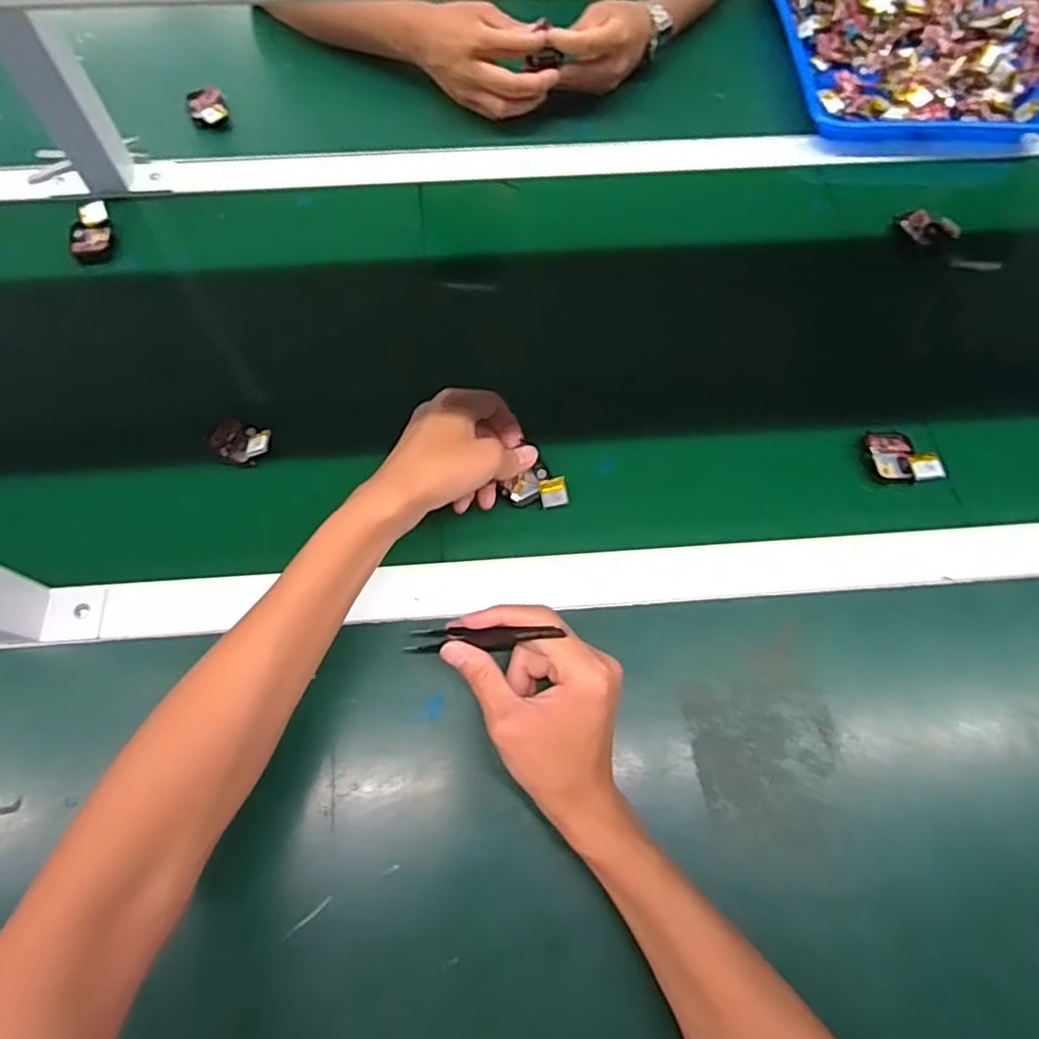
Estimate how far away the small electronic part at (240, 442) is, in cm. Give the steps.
Edges: (208, 442), (271, 442)
Actual span across the view ≈ 5.1 cm
Apparent span = 271 − 208 = 63 px
Focal length ≈ 620 px
Distance = focal length × actual span ÷ apparent span = 620 × 5.1 ÷ 63 = 50.2 cm
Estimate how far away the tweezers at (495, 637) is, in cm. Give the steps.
Edges: (411, 634), (566, 634)
Actual span across the view ≈ 9.8 cm
Apparent span = 566 − 411 = 155 px
Distance = focal length × actual span ÷ apparent span = 620 × 9.8 ÷ 155 = 39.2 cm
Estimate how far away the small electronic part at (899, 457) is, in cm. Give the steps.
Edges: (865, 457), (940, 458)
Actual span across the view ≈ 6.0 cm
Apparent span = √((940 − 865)² + (458 − 457)²) = 75 px
Distance = focal length × actual span ÷ apparent span = 620 × 6.0 ÷ 75 = 49.6 cm
